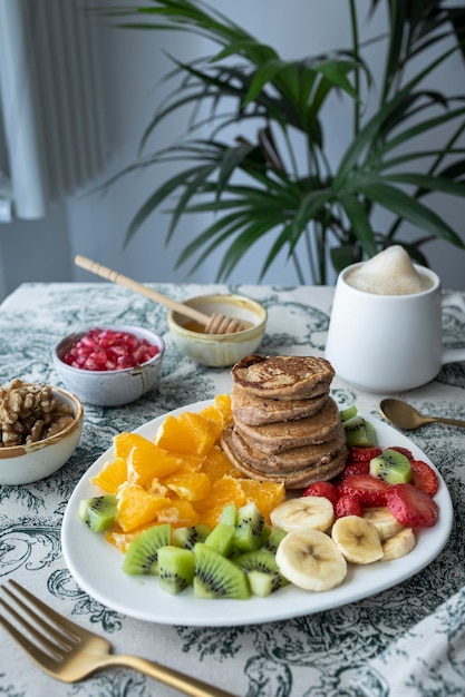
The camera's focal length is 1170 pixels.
[request] Find the depth of the pancake located at [292, 474]. In cm, please. Reply in plain English.
[reply] Looks like 86.5 centimetres.
[request] Determine whether the small yellow bowl located at [219, 342] is wider than 10 centimetres. True or false?
[reply] False
[request] Quick check: width of the white ceramic bowl located at [114, 379] in cm? Reply in plain English.
[reply] roughly 8.6 centimetres
[request] I need the width of the bowl of pomegranate seeds located at [109, 363]. In cm, please. Reply in plain English.
[reply] I'd put it at 9.2 centimetres.
[request] What's the z-distance of the bowl of pomegranate seeds located at [109, 363] from the camera in cm? Reply in plain English.
[reply] Looks like 100.6 centimetres.
[request] Let me know the depth of the wooden honey dipper. In cm, please. Reply in plain English.
[reply] About 109.3 centimetres.
